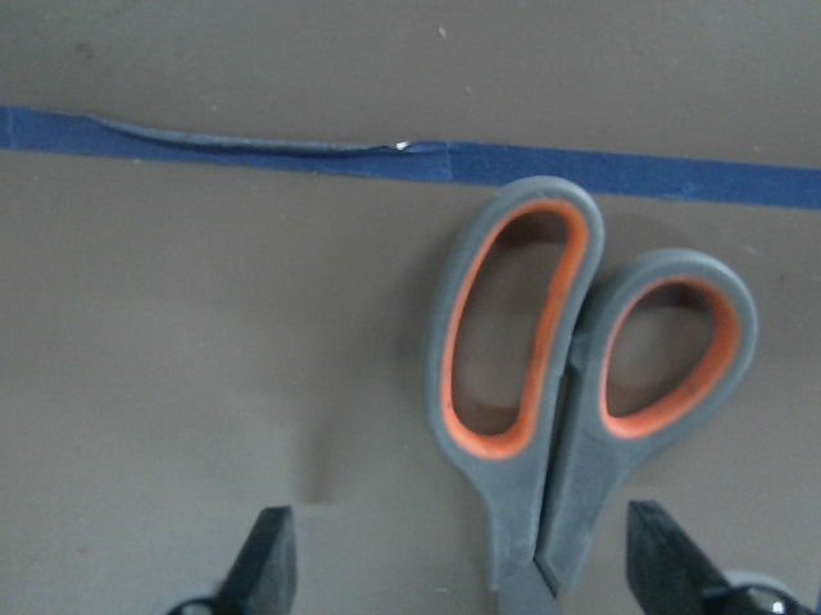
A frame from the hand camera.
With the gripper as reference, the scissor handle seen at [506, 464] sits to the right.
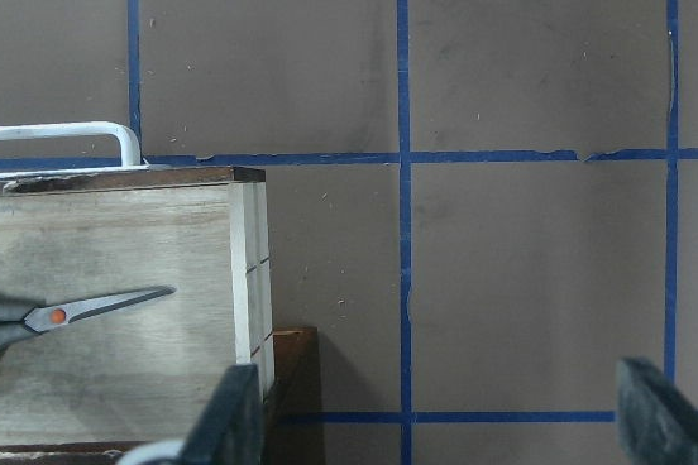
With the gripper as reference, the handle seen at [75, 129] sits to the left.
